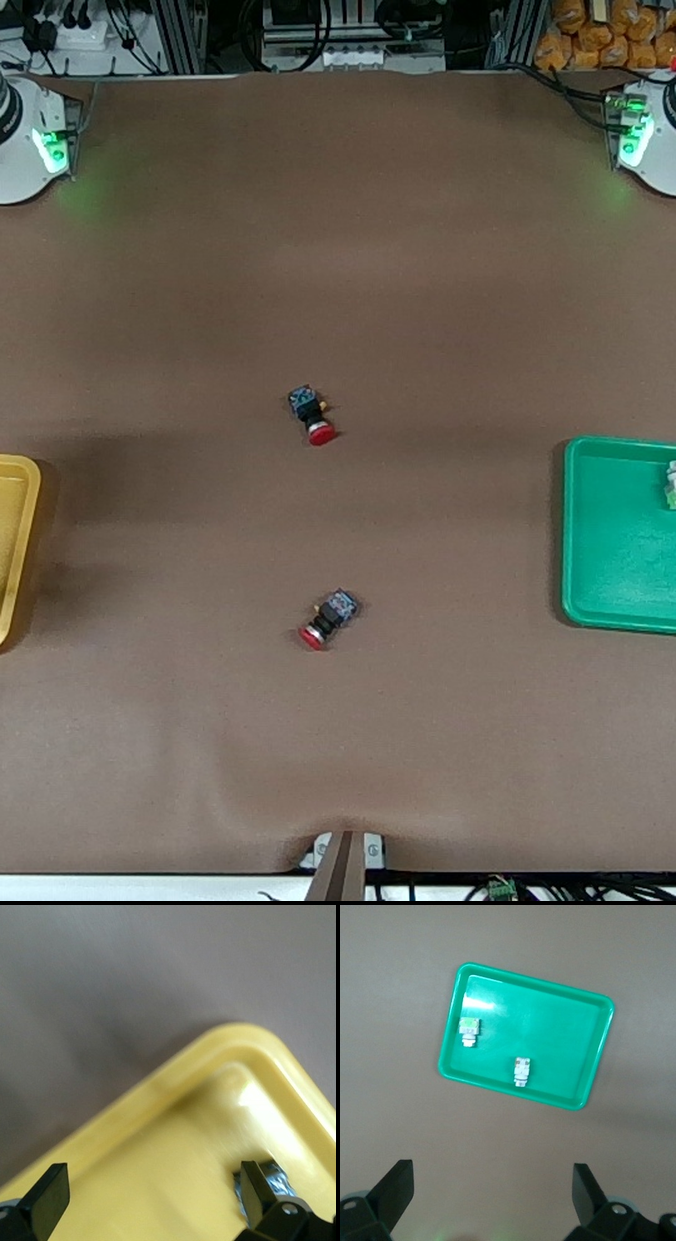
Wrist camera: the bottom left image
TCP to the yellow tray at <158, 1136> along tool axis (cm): 6
